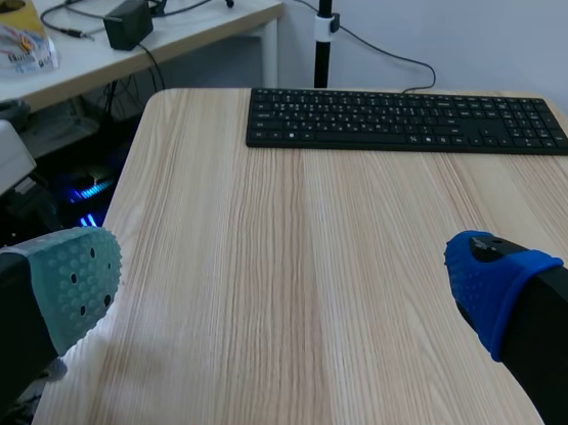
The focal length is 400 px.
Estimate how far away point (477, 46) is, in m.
0.630
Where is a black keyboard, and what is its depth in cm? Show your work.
Position in the image: (315, 120)
Edge pixels: (249, 117), (559, 125)
Size in the image = √((559 - 249)² + (125 - 117)²) = 310 px
Actual size ≈ 40.7 cm
Depth = focal length × actual size / size in the image = 400 × 40.7 / 310 = 52.5 cm
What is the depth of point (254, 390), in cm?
28.7
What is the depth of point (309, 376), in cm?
29.7
